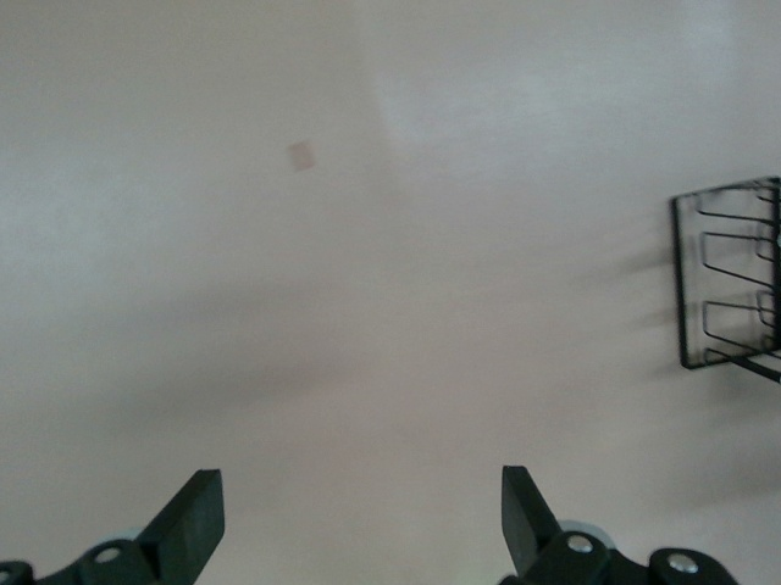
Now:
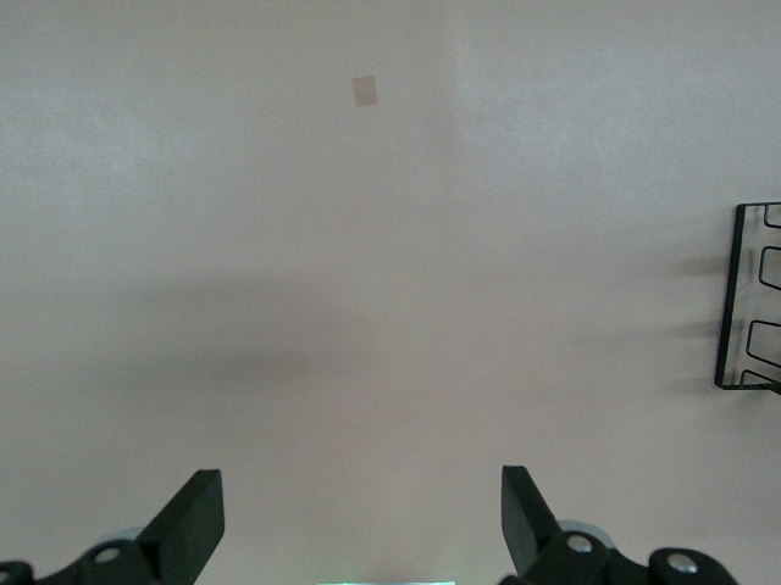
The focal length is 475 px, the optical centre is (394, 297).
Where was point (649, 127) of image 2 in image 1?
[575, 142]
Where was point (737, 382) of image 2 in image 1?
[702, 360]
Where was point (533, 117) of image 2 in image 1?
[465, 152]
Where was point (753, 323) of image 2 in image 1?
[706, 305]
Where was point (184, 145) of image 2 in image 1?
[140, 236]
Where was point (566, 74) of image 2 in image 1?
[488, 107]
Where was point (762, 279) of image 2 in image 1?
[706, 263]
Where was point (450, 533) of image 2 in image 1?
[462, 549]
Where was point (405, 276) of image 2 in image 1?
[373, 320]
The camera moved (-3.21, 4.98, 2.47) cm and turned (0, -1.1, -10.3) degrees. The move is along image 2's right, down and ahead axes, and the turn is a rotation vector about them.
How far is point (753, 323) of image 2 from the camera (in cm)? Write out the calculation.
In image 1: (706, 305)
Lens distortion: small
Without the rotation = (706, 305) rotated by (0, 1.1, 10.3) degrees = (713, 362)
Parallax in x = 713 - 753 = -40 px
Pixels from centre = 713 - 394 = 319 px
Depth = (focal length * move right - pixels from centre * move ahead) / parallax = (475 * (-3.21) - 319 * 2.47) / (-40) = (-1524.75 - 787.93) / (-40) = -2312.68 / (-40) = 57.8 cm
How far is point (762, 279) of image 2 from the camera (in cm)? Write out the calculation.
In image 1: (706, 263)
Lens distortion: small
Without the rotation = (706, 263) rotated by (0, 1.1, 10.3) degrees = (720, 320)
Parallax in x = 720 - 762 = -42 px
Pixels from centre = 720 - 394 = 326 px
Depth = (focal length * move right - pixels from centre * move ahead) / parallax = (475 * (-3.21) - 326 * 2.47) / (-42) = (-1524.75 - 805.22) / (-42) = -2329.97 / (-42) = 55.5 cm
